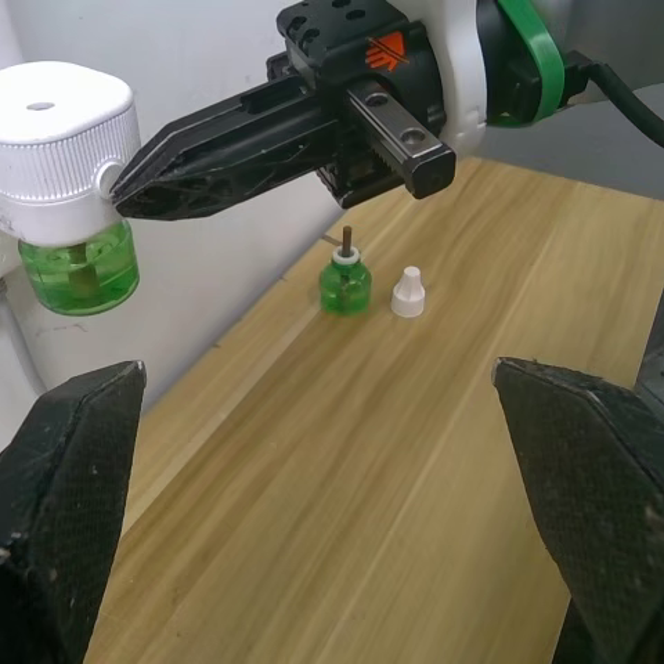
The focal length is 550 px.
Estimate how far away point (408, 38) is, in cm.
16.8
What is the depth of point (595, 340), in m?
0.419
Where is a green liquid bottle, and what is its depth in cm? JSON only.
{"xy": [78, 280], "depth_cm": 19.9}
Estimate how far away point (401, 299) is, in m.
0.450
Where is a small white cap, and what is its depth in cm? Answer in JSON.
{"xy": [407, 303], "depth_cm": 44.9}
